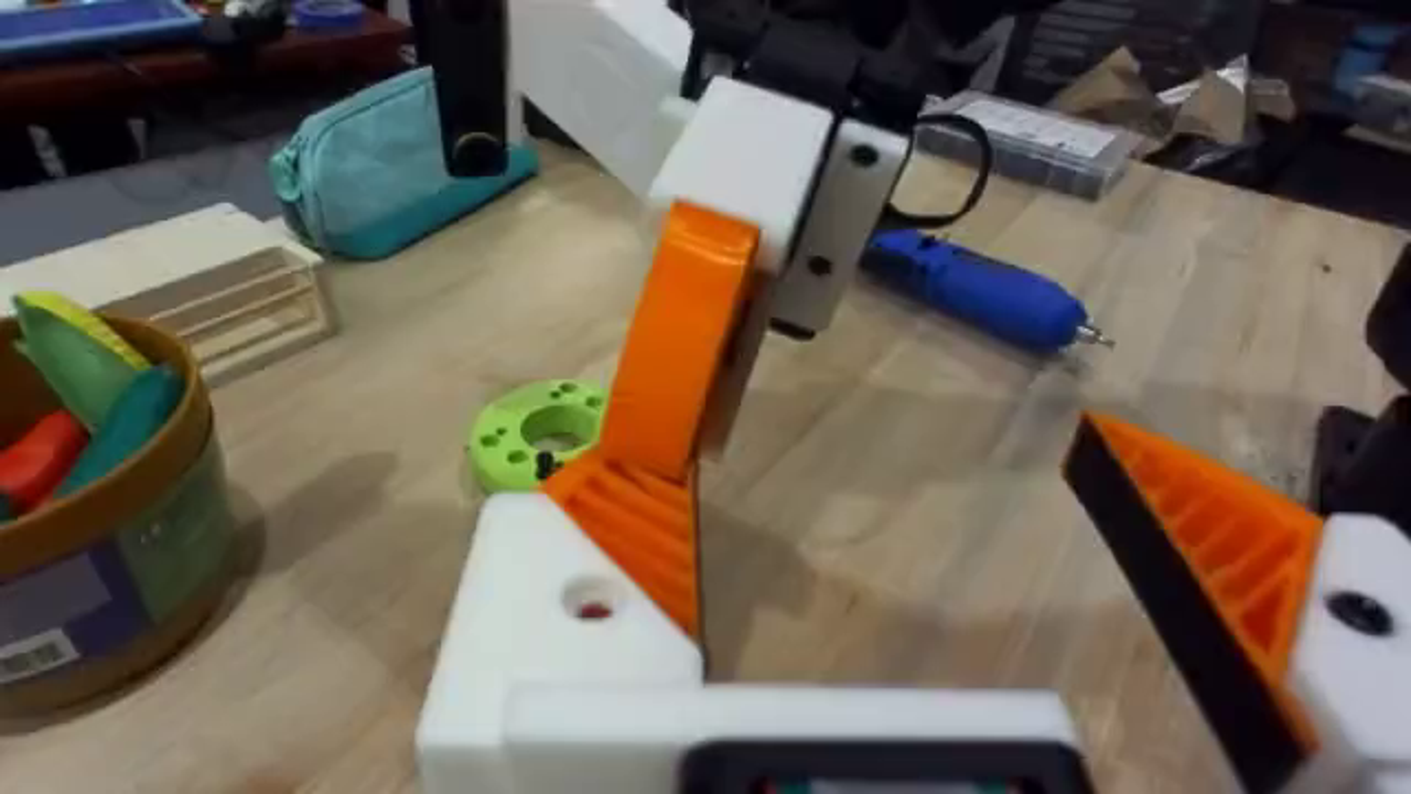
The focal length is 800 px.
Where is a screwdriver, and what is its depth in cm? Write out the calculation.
Pixel: (1017, 305)
Endpoints: (977, 327), (1003, 263)
Size in the image = sqrt((1003 - 977)^2 + (327 - 263)^2) = 69 px
Physical size ≈ 4.5 cm
Depth = focal length * physical size / size in the image = 800 * 4.5 / 69 = 52.2 cm
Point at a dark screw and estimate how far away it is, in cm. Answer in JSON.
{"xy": [1354, 607], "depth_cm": 11.1}
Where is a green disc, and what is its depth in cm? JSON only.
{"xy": [541, 420], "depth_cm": 42.7}
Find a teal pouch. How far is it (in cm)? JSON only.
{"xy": [369, 195], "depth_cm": 56.4}
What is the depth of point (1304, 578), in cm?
11.6
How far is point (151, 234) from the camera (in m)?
0.484
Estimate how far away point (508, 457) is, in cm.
39.4
